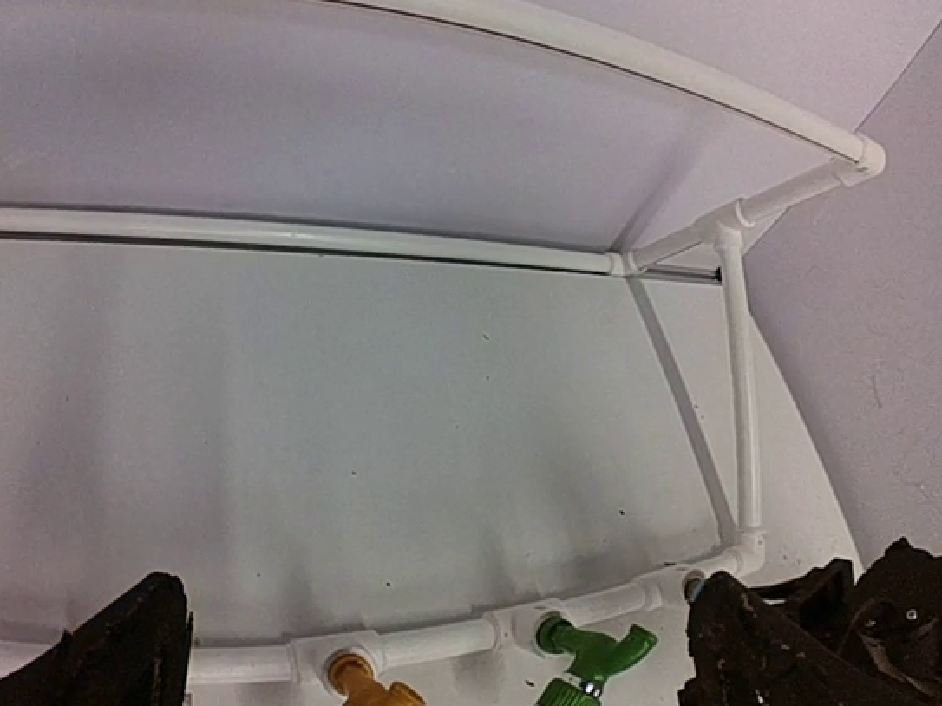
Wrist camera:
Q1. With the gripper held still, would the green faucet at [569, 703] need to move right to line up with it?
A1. nope

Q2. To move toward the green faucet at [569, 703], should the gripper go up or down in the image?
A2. down

